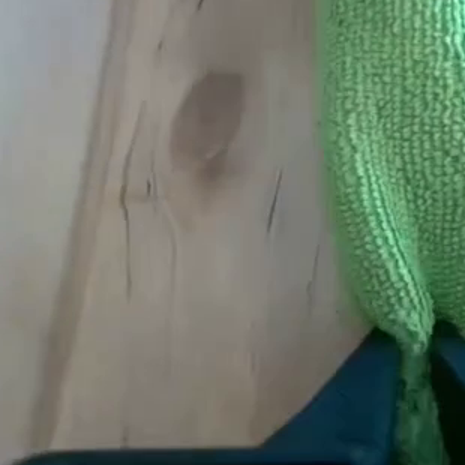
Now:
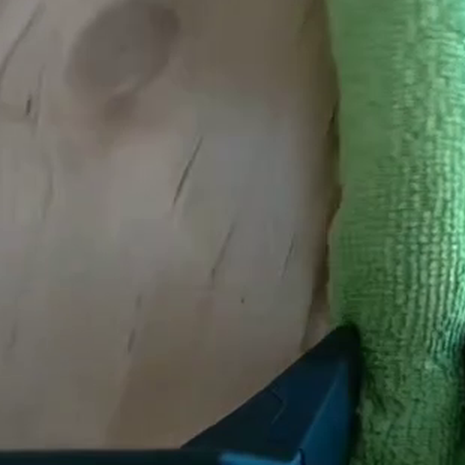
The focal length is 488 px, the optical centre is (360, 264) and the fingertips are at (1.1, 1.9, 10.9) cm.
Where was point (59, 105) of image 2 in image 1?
[169, 181]
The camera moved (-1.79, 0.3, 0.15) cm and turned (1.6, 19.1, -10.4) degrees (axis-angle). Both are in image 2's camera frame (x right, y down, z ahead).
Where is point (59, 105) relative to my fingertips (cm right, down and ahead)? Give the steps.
Same point in image 1: (169, 181)
Lens distortion: small
Corrected for the turn = (169, 181) rotated by (-1.6, -19.1, 10.4) degrees = (-30, 122)
Disparity in x = -30 - 59 = -89 px
Pixels from centre = -30 - 360 = -390 px
Depth = (focal length · move right - pixels from centre · move ahead) / disparity = (488 · (-1.79) - (-390) · 0.15) / (-89) = (-873.52 - (-58.5)) / (-89) = -815.02 / (-89) = 9.2 cm
Right of the camera = (x - centre x) · depth / focal length = (59 - 360) · 9.2 / 488 = -5.7 cm
Down from the camera = (y - centre y) · depth / focal length = (105 - 264) · 9.2 / 488 = -3.0 cm
From the fingertips = (right, down, depth) - fingertips = (-5.7, -3.0, 9.2) - (1.1, 1.9, 10.9) = (-6.8, -4.9, -1.7) cm
Between the fingers? no
